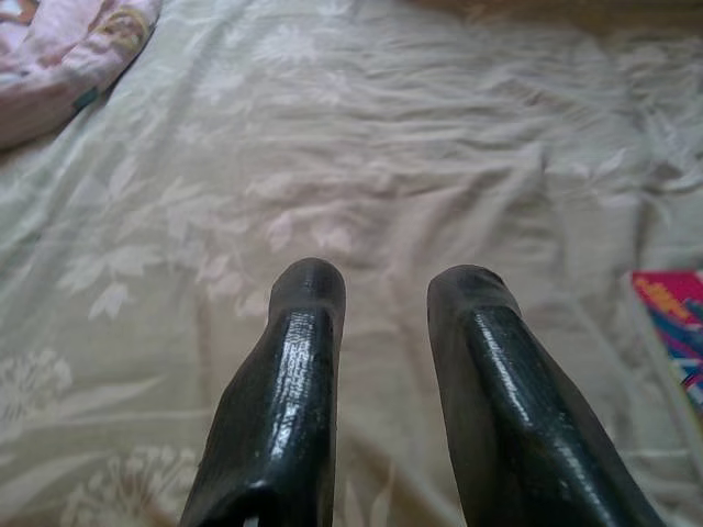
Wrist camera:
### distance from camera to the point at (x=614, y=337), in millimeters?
Somewhere near 310 mm.

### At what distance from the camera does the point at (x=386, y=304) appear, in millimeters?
Looks like 328 mm.

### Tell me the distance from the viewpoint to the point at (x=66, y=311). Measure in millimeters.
The point at (x=66, y=311) sits about 325 mm away.

